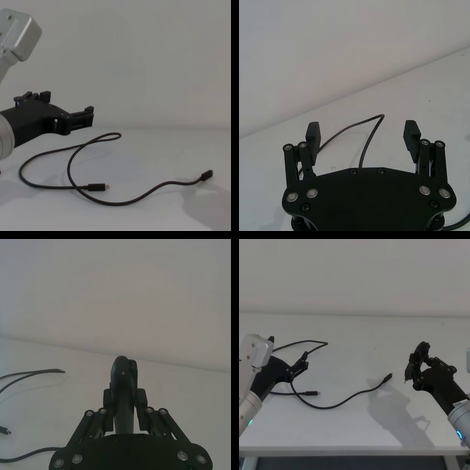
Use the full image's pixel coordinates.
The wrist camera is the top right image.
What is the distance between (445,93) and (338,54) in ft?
0.882

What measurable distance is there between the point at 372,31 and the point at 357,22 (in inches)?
1.85

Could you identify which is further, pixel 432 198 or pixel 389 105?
pixel 389 105

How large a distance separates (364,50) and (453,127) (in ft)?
0.933

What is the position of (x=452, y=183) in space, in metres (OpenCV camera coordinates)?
(0.137, 0.095, 0.261)

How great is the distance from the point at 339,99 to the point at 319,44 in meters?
0.153

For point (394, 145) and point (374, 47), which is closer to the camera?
point (394, 145)

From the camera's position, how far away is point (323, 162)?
1.164ft

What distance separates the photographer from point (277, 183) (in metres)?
0.350

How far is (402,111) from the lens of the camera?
0.418 m

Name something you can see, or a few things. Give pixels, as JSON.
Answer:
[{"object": "cable", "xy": [368, 139]}]

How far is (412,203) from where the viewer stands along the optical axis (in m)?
0.089

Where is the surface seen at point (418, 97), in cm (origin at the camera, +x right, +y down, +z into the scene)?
(15.1, -4.2, 44.3)

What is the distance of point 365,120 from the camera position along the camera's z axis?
0.420m

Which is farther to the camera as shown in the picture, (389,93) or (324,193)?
(389,93)

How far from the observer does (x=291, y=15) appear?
15.37 inches

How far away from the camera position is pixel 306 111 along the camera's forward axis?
0.518 meters

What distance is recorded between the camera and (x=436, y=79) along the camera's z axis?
1.601 feet
